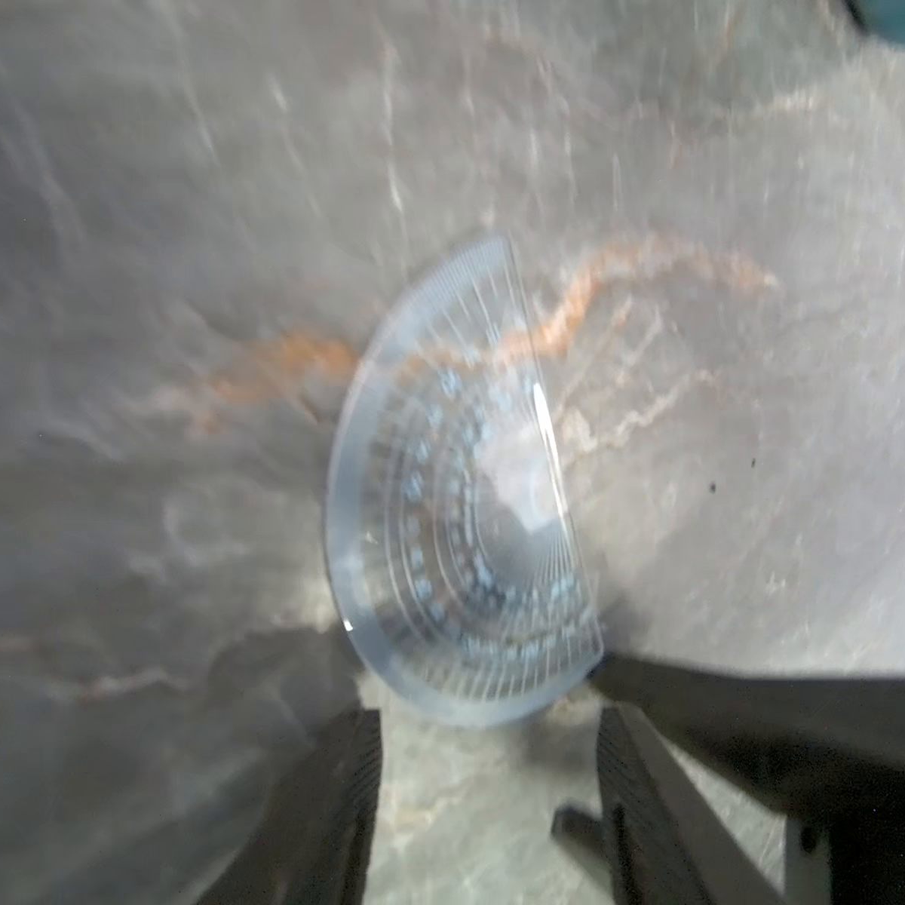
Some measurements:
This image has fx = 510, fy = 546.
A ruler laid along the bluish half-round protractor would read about 9.1 cm.
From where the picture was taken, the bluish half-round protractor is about 10.7 cm away.
